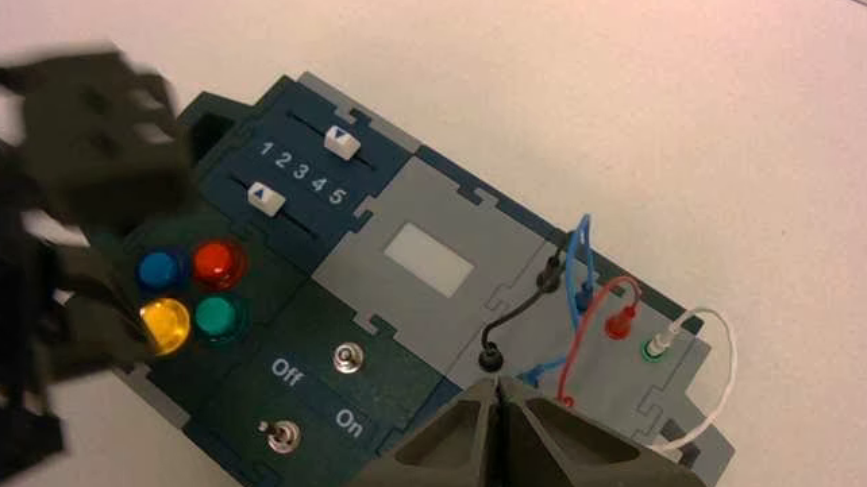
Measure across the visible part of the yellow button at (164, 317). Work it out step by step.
Actual span ≈ 3.2 cm
Opposite edges: (157, 298), (178, 349)
Span in the image = √((178 − 157)² + (349 − 298)²) = 55 px
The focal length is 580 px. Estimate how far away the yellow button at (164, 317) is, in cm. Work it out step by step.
Distance from the camera = focal length × actual span ÷ span in the image = 580 × 3.2 ÷ 55 = 33.7 cm
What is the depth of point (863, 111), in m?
0.46
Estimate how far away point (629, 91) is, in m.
0.47
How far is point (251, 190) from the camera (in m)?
0.34
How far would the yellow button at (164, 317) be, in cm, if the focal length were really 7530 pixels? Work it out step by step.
Distance from the camera = focal length × actual span ÷ span in the image = 7530 × 3.2 ÷ 55 = 438.1 cm
